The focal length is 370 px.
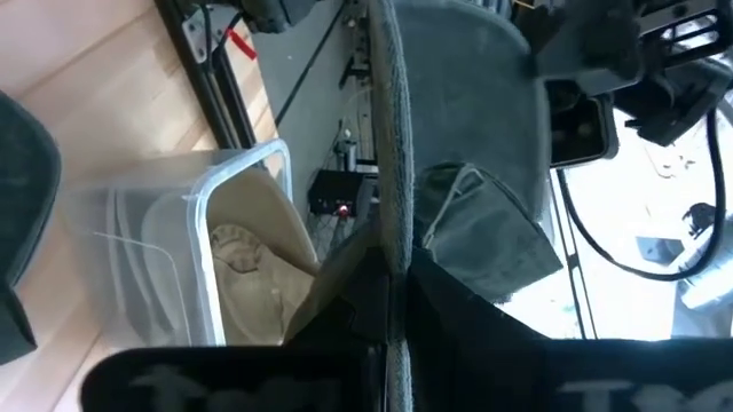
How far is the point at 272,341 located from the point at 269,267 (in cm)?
9.7

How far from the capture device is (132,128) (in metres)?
0.392

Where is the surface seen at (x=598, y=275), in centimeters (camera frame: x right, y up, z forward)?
(185.1, -55.4, 290.8)

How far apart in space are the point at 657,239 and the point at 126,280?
3390 mm

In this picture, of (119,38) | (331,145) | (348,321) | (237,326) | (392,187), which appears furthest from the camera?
(331,145)

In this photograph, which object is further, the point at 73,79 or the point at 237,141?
the point at 237,141

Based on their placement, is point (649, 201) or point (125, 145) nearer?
point (125, 145)

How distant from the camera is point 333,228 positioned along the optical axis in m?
4.174

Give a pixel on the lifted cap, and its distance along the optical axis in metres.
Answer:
[389, 223], 0.095 metres

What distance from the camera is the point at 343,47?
4547 mm

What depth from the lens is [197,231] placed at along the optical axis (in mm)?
289

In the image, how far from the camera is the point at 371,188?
13.364 feet

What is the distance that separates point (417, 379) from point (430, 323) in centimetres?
2.1

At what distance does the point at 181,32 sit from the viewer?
428mm

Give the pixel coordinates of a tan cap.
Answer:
(246, 269)

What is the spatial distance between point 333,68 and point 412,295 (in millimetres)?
4477

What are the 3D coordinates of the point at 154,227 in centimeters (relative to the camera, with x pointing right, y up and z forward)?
(-17.5, -1.9, 31.0)

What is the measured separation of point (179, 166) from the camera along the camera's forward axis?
37.4cm

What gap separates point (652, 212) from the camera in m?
2.735
